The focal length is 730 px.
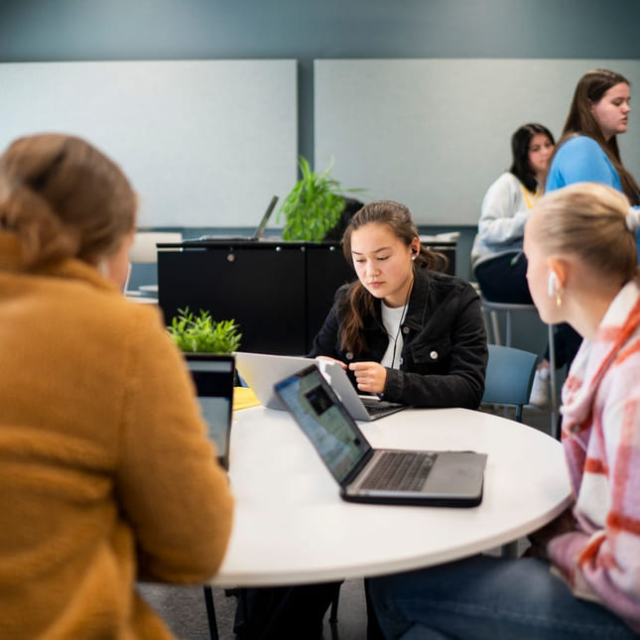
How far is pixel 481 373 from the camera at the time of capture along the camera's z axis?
6.57 ft

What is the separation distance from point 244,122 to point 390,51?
1.25 metres

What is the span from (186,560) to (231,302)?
9.21 ft

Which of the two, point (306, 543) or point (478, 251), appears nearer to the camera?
point (306, 543)

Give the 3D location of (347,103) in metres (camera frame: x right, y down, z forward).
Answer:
(0.21, -1.65, 5.57)

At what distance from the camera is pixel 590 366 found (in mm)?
1115

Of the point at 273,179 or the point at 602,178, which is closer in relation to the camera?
the point at 602,178

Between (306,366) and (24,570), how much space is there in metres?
0.75

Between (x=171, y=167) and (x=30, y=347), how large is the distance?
5117mm

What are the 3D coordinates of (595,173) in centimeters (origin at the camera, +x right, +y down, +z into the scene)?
(103, -55, 272)

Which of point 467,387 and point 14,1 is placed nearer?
point 467,387

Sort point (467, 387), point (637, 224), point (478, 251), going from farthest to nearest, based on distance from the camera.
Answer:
1. point (478, 251)
2. point (467, 387)
3. point (637, 224)

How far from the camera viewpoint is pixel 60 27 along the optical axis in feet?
18.8

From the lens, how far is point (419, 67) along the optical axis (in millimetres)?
5543

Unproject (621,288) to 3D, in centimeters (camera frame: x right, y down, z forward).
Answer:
(49, -5, 119)

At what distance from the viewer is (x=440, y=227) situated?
574cm

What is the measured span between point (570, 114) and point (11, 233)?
2.64 meters

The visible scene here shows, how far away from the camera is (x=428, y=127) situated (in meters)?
5.58

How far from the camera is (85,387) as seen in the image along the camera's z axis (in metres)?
0.80

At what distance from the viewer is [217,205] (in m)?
5.71

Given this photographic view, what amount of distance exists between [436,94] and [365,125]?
1.89 feet

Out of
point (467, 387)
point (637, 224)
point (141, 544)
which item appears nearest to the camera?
point (141, 544)

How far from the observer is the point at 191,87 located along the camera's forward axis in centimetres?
560
